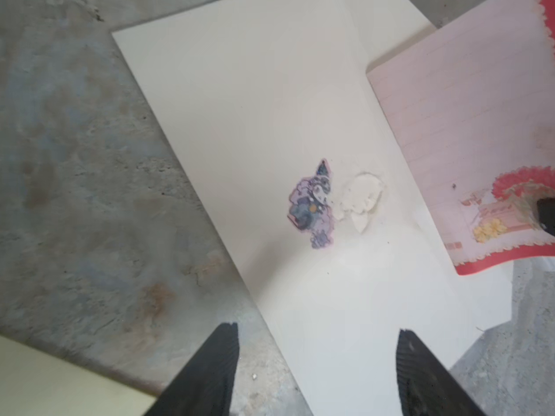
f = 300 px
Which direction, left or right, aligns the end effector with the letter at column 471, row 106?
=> Right, judging by the image.
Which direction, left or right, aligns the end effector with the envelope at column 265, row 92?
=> Left, judging by the image.
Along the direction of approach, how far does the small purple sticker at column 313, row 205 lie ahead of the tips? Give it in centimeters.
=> Looks like 6.5 cm.
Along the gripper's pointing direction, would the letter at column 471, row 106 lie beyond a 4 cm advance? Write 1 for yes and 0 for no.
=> 1
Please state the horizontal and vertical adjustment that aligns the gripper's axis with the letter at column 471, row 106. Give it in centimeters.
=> It's 8.0 cm right and 4.7 cm up in the gripper's frame.
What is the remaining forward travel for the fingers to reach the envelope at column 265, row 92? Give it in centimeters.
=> Around 8.4 cm to go.
